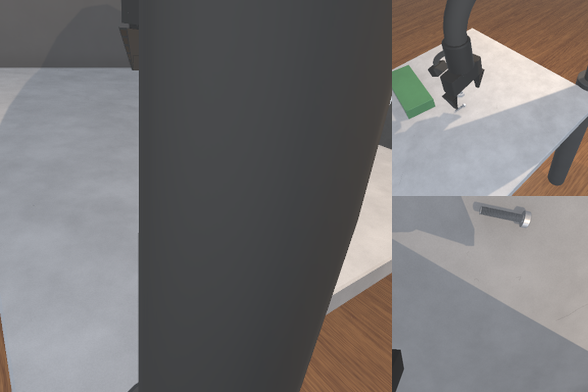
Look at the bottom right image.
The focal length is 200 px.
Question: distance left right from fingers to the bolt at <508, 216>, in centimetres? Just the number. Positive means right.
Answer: 1.5

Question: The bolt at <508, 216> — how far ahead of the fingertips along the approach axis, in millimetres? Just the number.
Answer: 86

